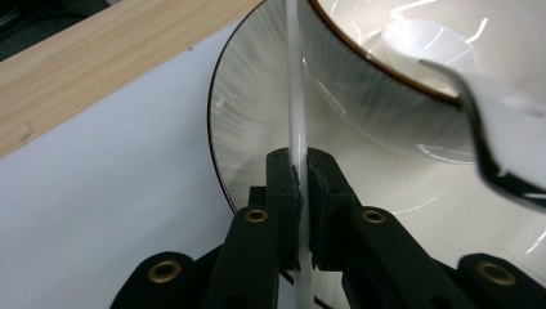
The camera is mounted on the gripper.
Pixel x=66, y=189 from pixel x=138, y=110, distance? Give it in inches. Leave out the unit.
2.1
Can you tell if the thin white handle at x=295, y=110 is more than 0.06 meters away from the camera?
yes
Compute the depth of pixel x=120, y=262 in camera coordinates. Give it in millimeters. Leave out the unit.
124
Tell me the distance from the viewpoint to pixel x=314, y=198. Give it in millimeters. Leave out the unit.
83
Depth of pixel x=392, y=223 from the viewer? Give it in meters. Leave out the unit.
0.068
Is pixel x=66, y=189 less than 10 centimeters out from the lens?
no
